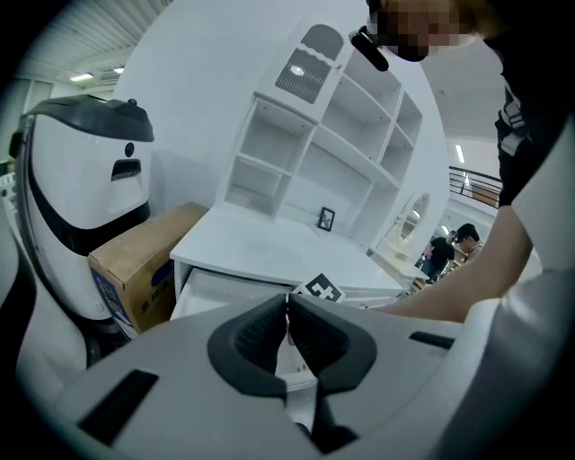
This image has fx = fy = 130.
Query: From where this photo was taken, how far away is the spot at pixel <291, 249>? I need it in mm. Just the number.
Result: 524
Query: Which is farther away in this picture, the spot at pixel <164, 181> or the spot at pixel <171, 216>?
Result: spot at pixel <164, 181>
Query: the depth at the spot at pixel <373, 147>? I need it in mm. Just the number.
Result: 700
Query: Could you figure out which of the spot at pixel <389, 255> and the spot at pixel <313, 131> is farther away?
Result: spot at pixel <389, 255>
